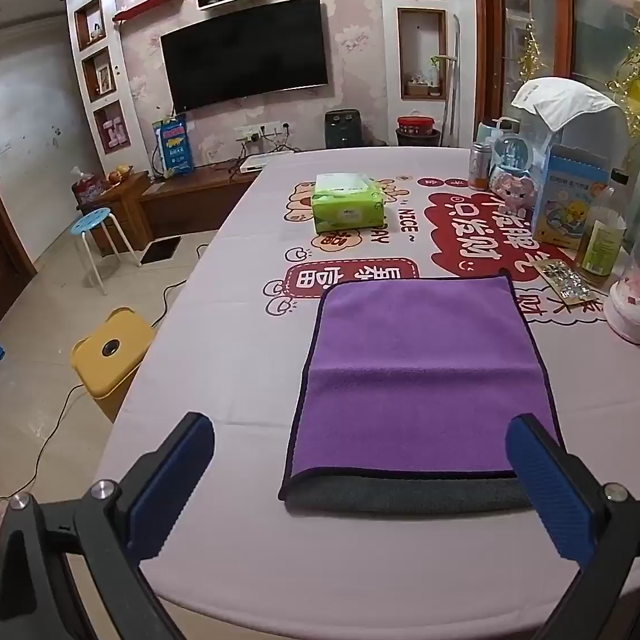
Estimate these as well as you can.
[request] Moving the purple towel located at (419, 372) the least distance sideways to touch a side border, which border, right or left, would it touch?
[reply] right
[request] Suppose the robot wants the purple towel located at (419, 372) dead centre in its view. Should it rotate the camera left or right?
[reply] right
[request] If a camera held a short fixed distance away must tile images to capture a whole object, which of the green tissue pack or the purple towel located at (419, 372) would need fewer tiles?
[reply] the green tissue pack
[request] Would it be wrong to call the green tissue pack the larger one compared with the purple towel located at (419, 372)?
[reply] yes
